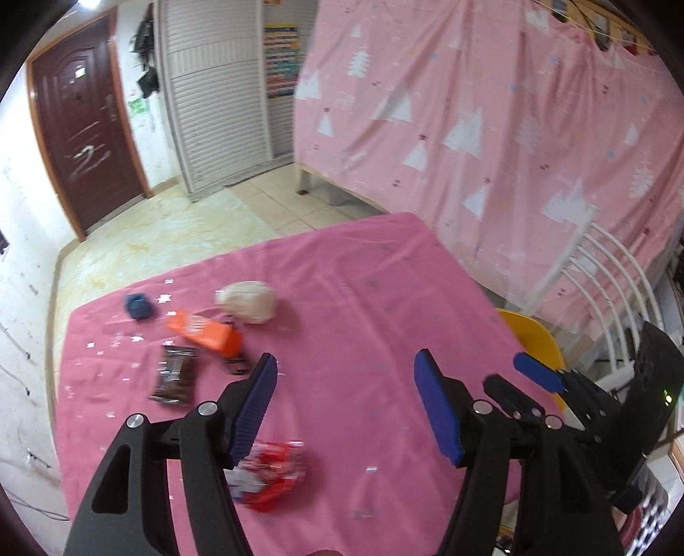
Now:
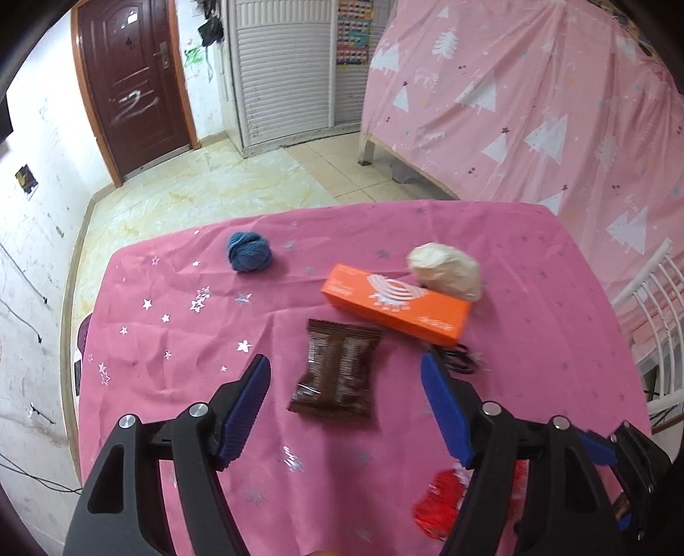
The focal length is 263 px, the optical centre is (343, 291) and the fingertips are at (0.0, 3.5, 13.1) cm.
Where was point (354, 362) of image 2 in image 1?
[181, 372]
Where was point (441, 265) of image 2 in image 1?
[228, 300]
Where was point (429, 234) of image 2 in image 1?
[256, 272]
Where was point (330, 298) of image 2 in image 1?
[176, 331]
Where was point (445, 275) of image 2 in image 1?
[232, 306]
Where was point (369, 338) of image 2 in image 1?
[189, 355]
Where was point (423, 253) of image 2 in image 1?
[221, 293]
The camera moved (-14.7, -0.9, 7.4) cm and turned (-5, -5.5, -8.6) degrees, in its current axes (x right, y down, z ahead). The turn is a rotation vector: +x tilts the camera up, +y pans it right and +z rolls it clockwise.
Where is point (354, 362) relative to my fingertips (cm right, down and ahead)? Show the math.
In image 1: (181, 372)
Lens distortion: too large to triangulate
Depth ≈ 15.1 cm
Right of the camera = (x - centre x) · depth / focal length = (354 - 343) · 15.1 / 263 = 0.6 cm
Down from the camera = (y - centre y) · depth / focal length = (362 - 291) · 15.1 / 263 = 4.1 cm
From the fingertips = (right, down, depth) - fingertips = (0.6, 4.1, 15.1) - (0.0, 3.5, 13.1) = (0.6, 0.6, 2.0) cm
Between the fingers? no
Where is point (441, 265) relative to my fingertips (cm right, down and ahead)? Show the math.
In image 1: (228, 300)
Lens distortion: too large to triangulate
Depth ≈ 16.1 cm
Right of the camera ≈ 6.4 cm
Down from the camera ≈ -1.6 cm
From the fingertips = (right, down, depth) - fingertips = (6.4, -1.6, 16.1) - (0.0, 3.5, 13.1) = (6.4, -5.1, 3.0) cm
Between the fingers? no
